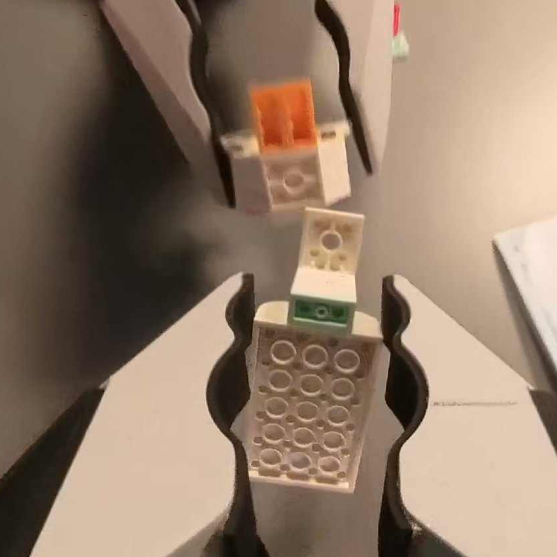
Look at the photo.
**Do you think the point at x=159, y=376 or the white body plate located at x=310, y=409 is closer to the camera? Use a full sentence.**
Between the point at x=159, y=376 and the white body plate located at x=310, y=409, the lens is nearest to the point at x=159, y=376.

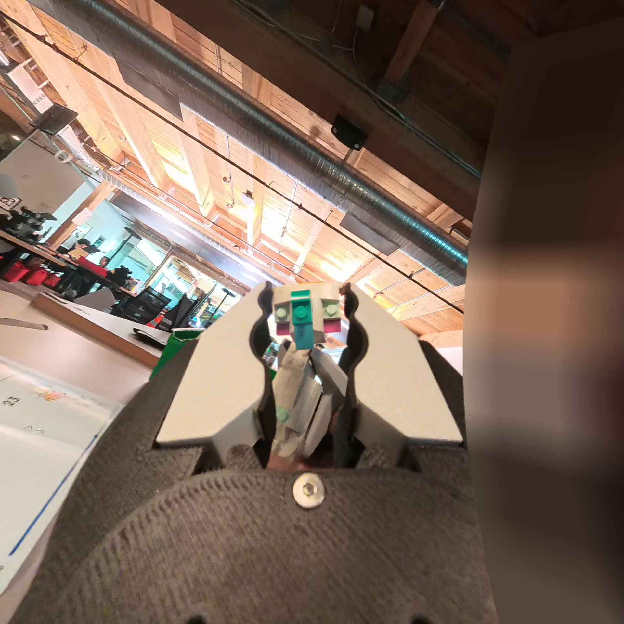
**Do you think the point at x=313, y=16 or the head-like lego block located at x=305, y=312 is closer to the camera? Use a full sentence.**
Between the point at x=313, y=16 and the head-like lego block located at x=305, y=312, the lens is nearest to the head-like lego block located at x=305, y=312.

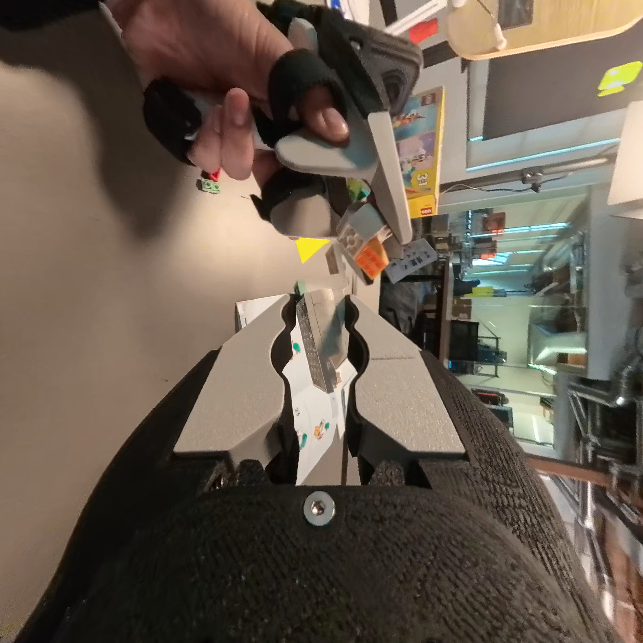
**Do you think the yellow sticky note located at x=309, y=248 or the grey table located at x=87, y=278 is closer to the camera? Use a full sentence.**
Between the yellow sticky note located at x=309, y=248 and the grey table located at x=87, y=278, the lens is nearest to the grey table.

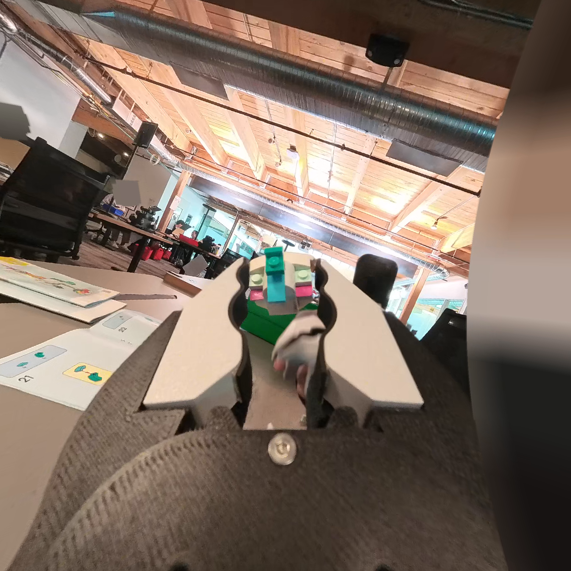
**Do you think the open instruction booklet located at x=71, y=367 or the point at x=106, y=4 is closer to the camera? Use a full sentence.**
Between the open instruction booklet located at x=71, y=367 and the point at x=106, y=4, the lens is nearest to the open instruction booklet located at x=71, y=367.

